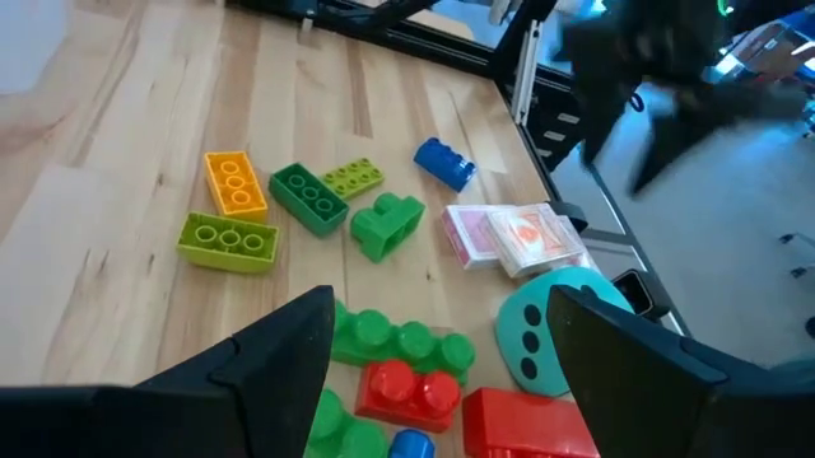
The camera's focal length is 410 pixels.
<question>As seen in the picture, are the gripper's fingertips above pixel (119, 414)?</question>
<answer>Yes</answer>
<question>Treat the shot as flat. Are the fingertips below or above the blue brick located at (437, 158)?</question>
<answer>Below</answer>
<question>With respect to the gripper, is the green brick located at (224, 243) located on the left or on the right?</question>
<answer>Left</answer>
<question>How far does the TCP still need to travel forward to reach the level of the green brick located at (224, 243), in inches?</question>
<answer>6.7 inches</answer>
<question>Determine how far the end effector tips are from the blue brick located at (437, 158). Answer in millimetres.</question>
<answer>358 millimetres</answer>
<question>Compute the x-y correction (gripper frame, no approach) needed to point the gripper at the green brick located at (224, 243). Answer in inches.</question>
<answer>5.5 inches left, 2.0 inches down</answer>
